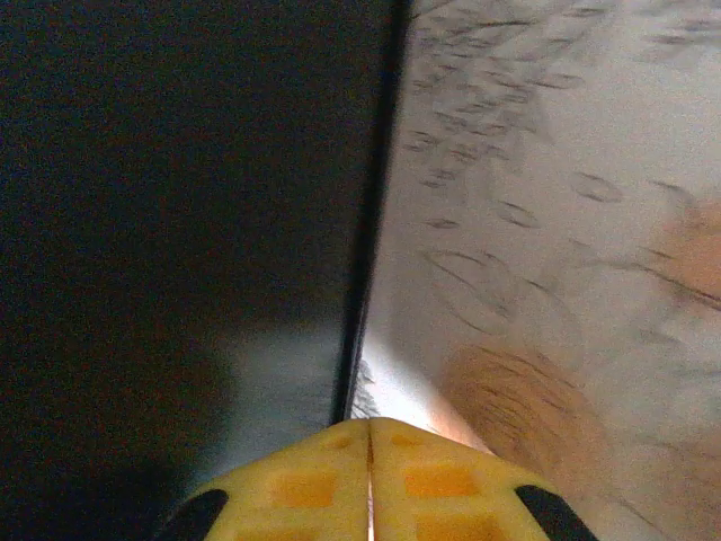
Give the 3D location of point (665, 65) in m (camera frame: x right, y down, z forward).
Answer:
(0.045, -0.030, 0.064)

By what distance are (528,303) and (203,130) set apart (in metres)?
0.069

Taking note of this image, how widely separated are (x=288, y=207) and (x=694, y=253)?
2.84 inches

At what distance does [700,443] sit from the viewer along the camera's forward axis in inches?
2.59

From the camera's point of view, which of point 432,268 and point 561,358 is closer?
point 561,358

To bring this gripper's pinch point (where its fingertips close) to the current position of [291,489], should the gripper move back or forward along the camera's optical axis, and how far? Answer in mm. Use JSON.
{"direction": "back", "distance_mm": 21}

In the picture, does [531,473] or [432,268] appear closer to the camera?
[531,473]

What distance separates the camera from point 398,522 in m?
0.056

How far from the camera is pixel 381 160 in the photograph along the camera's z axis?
0.107 m

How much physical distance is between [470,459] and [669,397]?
33mm

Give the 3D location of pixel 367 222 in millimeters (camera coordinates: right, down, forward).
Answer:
(1, -12, 111)

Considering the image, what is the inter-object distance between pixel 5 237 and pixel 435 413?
0.305 ft

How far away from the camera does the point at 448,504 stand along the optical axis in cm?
6.0

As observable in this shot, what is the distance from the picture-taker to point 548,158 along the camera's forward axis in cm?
8.0

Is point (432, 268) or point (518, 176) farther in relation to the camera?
point (432, 268)

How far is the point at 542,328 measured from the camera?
0.084 metres

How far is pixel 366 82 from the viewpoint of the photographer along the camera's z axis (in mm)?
97

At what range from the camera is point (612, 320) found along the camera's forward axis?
0.074 m

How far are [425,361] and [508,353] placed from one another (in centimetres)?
2.5

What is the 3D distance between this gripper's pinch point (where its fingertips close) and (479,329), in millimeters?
33

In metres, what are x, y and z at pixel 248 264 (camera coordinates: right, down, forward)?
(-0.024, -0.001, 0.092)

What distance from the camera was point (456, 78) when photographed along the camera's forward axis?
9.3 centimetres

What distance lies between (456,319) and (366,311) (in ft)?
0.100

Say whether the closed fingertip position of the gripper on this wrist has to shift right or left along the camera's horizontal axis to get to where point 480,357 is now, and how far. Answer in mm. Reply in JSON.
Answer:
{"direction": "right", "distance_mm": 24}

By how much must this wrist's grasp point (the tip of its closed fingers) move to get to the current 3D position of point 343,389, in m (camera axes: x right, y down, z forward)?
(-0.007, -0.001, 0.033)
